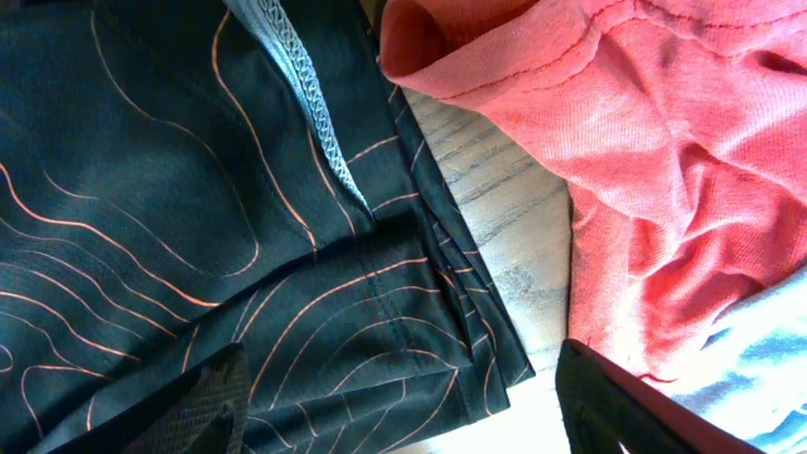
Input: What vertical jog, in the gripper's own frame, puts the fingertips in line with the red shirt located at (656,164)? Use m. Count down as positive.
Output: -0.040
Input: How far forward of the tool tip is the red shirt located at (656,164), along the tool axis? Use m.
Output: 0.037
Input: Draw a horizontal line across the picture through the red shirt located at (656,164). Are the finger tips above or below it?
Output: below
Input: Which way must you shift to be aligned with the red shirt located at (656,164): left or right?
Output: right
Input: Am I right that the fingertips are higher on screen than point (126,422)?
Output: yes
